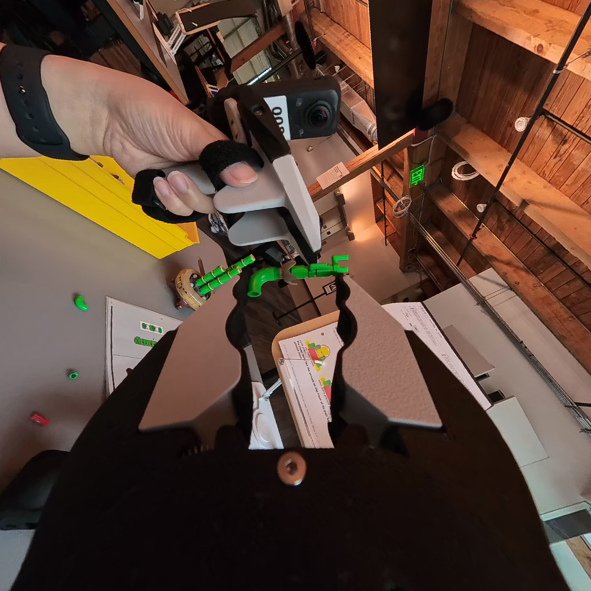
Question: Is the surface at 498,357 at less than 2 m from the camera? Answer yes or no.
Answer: no

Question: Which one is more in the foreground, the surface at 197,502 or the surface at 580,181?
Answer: surface at 197,502

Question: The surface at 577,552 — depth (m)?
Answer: 2.70

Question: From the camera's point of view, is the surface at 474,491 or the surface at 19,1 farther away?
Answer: surface at 19,1

